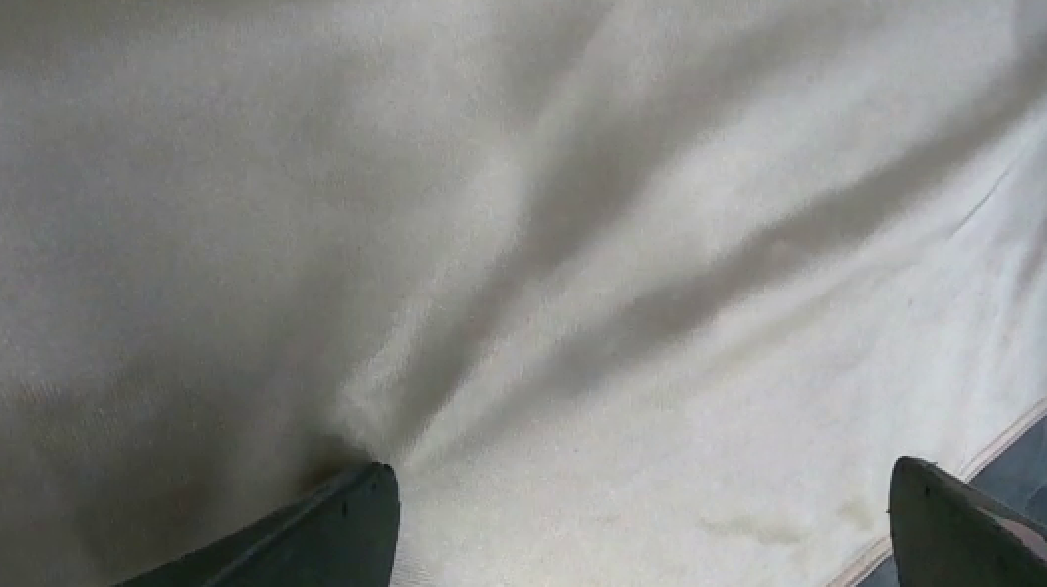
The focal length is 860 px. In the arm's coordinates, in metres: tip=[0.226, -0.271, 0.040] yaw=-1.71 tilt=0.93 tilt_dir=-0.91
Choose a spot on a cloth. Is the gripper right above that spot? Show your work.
Cloth: pixel (614, 203)
Where the gripper would land: (522, 436)
Gap right in the picture ≈ 0.023 m
Gap up in the picture ≈ 0.045 m
Picture right, in the arm's axes = (cos(yaw), sin(yaw)) = (cos(-1.71), sin(-1.71)) = (-0.139, -0.990)
Picture up, in the arm's axes = (-sin(yaw), cos(yaw)) = (0.990, -0.139)
Move = gap right · picture right + gap up · picture up = 0.023 · (-0.139, -0.990) + 0.045 · (0.990, -0.139) = (0.041, -0.029) m
New position = tip + move = (0.226, -0.271) + (0.041, -0.029) = (0.267, -0.300) m
Distance to move = √(0.041² + (-0.029)²) = 0.050 m
Lined up (within 0.02 m)? 0.050 ≥ 0.02, so no
